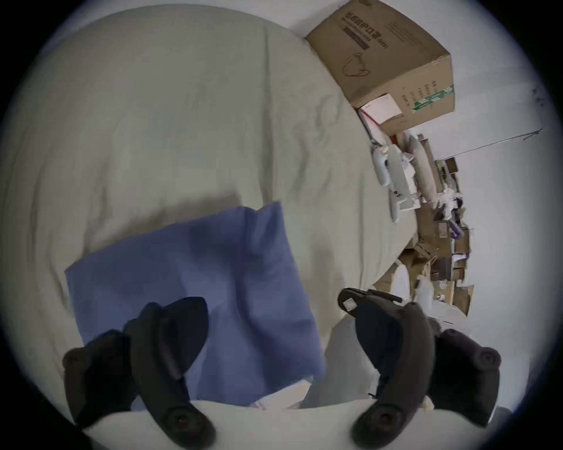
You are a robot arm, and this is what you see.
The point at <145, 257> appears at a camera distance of 4.6 in.
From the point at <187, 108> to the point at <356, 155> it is 16.0 in.
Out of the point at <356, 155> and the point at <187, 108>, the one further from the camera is the point at <356, 155>.
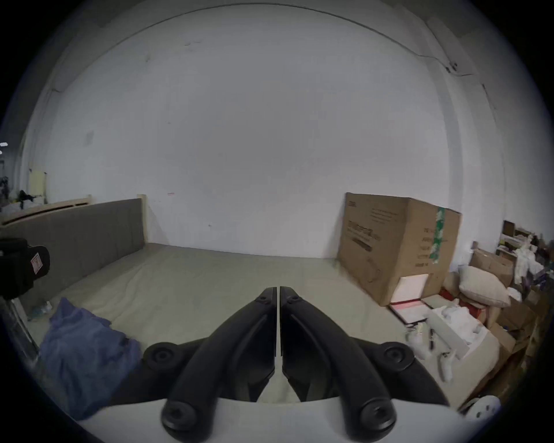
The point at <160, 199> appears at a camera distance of 40.6 in.
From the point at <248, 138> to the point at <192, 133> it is 16.2 in.
